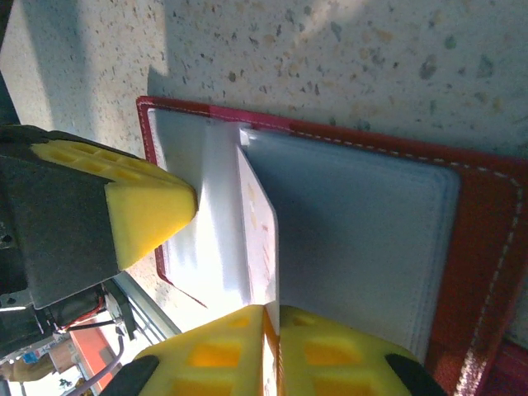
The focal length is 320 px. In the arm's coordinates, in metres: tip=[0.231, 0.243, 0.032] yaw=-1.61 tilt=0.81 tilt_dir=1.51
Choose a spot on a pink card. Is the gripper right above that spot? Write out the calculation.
Pink card: at (257, 223)
Where the gripper would land: (312, 289)
Gap right in the picture ≈ -0.014 m
Gap up in the picture ≈ 0.023 m
Picture right, in the arm's axes = (cos(yaw), sin(yaw)) = (cos(-1.61), sin(-1.61)) = (-0.039, -0.999)
Picture up, in the arm's axes = (-sin(yaw), cos(yaw)) = (0.999, -0.039)
Move = gap right × picture right + gap up × picture up = -0.014 × (-0.039, -0.999) + 0.023 × (0.999, -0.039) = (0.024, 0.013) m
New position = tip + move = (0.231, 0.243) + (0.024, 0.013) = (0.255, 0.256) m
Length of the move = √(0.024² + 0.013²) = 0.027 m
Lined up (within 0.02 m)? 0.027 ≥ 0.02, so no
